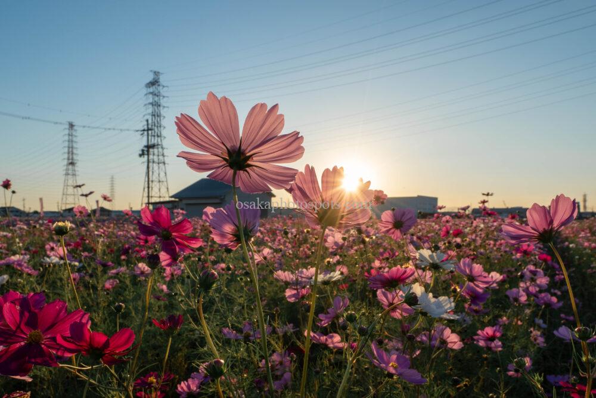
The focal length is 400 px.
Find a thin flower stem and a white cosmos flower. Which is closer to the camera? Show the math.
Thin flower stem: pixel (142, 327), depth ≈ 40.5 cm
White cosmos flower: pixel (432, 302), depth ≈ 45.0 cm
Depths: 40.5 < 45.0
Answer: thin flower stem
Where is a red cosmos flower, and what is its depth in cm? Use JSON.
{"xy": [97, 343], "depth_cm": 32.1}
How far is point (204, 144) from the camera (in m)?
0.31
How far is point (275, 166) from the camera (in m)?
0.32
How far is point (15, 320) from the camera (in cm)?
31.7
